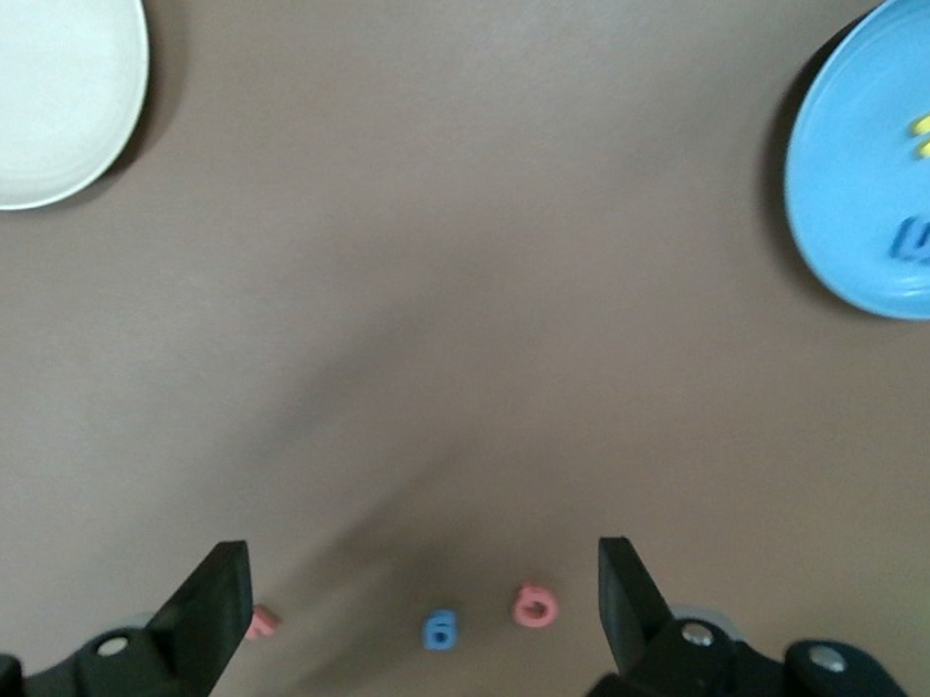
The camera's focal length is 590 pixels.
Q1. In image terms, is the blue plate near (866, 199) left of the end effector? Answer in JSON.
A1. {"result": false}

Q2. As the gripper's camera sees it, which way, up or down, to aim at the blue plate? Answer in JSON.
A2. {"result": "up"}

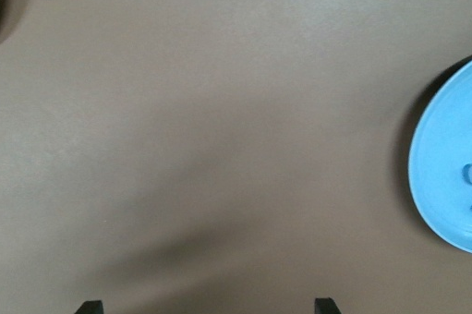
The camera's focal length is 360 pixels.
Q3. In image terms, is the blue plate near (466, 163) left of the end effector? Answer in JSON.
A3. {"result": false}

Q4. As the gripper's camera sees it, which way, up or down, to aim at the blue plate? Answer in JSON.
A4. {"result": "up"}

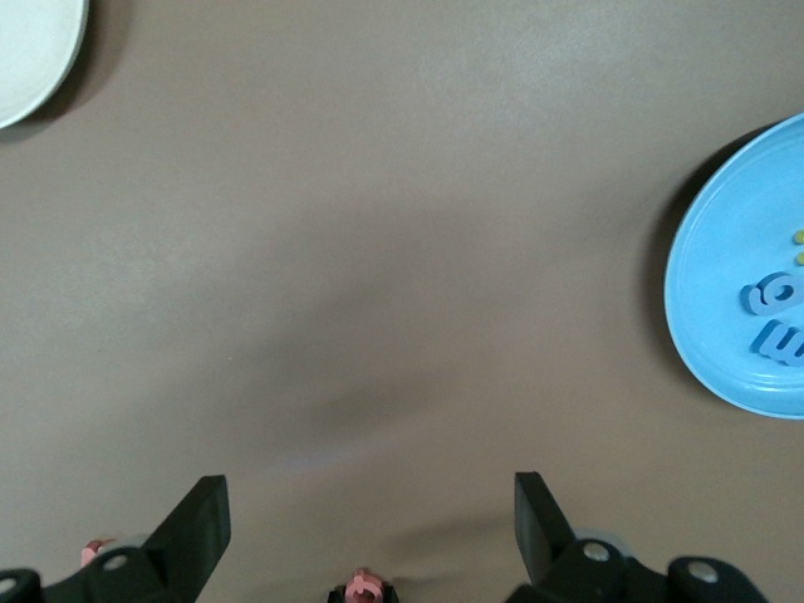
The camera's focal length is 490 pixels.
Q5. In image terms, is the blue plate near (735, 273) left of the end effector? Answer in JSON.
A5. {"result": false}

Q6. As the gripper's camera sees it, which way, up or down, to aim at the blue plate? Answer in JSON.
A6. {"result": "up"}

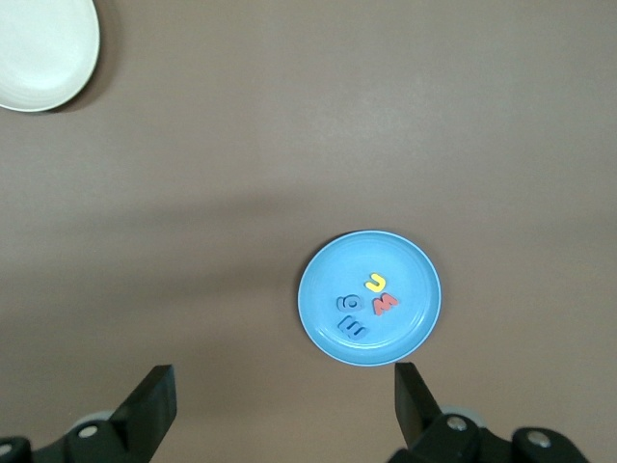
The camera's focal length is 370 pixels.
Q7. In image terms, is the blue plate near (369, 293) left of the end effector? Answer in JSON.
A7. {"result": false}

